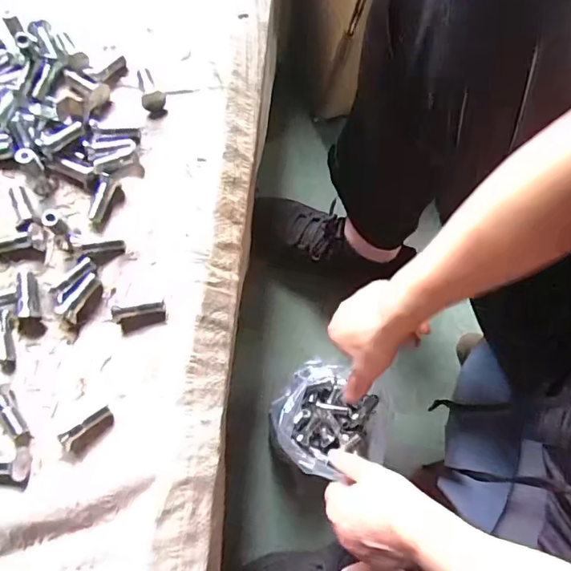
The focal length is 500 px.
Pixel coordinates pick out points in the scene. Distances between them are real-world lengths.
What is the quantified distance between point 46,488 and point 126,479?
5.1 cm

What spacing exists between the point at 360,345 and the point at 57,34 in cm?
36.1

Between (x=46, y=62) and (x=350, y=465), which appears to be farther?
(x=350, y=465)

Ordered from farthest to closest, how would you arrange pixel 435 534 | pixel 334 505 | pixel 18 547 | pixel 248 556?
pixel 248 556
pixel 334 505
pixel 435 534
pixel 18 547

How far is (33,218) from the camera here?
0.36 metres

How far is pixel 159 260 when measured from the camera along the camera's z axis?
0.36 m

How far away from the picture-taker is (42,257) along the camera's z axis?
361mm

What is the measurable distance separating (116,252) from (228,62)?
192 mm

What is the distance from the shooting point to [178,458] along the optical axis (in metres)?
0.32

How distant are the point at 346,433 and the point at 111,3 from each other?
1.579 feet

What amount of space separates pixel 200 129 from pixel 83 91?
0.320 feet

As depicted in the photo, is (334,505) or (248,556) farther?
(248,556)

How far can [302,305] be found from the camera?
697mm

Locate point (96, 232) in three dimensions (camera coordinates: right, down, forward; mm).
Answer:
(-140, -40, 370)

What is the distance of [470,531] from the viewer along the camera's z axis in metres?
0.36

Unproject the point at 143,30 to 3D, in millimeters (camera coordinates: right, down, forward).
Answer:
(-121, -218, 424)

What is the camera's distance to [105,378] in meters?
0.34

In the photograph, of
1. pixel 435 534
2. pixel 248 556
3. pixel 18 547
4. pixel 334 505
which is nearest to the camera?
pixel 18 547

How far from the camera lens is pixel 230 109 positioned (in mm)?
418

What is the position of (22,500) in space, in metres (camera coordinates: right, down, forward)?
(-0.165, 0.135, 0.314)

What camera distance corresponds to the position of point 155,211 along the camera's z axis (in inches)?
14.91

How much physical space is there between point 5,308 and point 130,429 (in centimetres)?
12.3

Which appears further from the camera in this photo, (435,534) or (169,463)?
(435,534)
